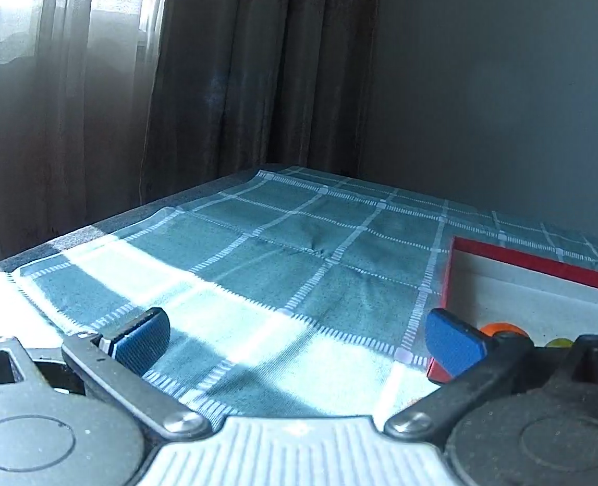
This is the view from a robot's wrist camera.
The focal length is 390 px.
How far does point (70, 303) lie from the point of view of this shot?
246 millimeters.
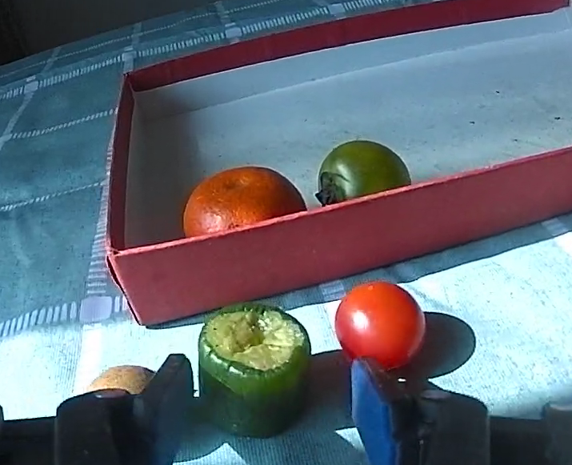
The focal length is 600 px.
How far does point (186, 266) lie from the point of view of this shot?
197 millimeters.
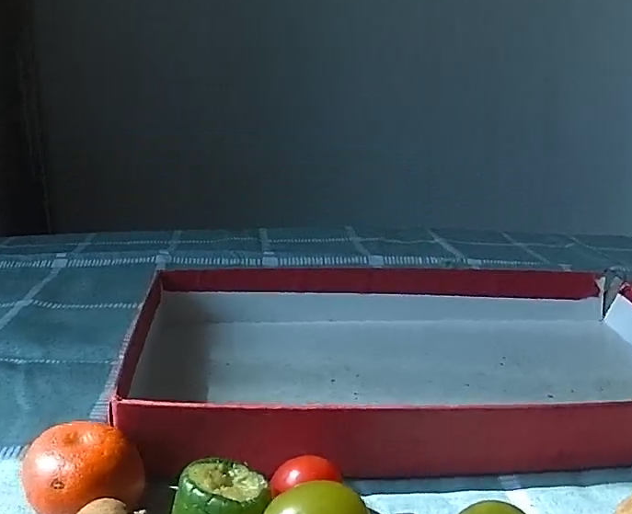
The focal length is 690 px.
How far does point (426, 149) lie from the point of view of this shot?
1278 millimeters.
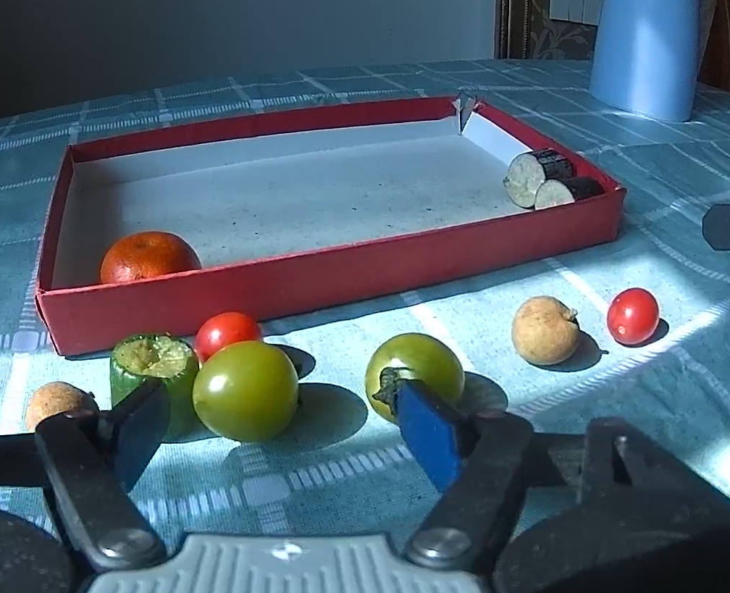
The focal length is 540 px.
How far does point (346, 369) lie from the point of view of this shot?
215 millimeters.
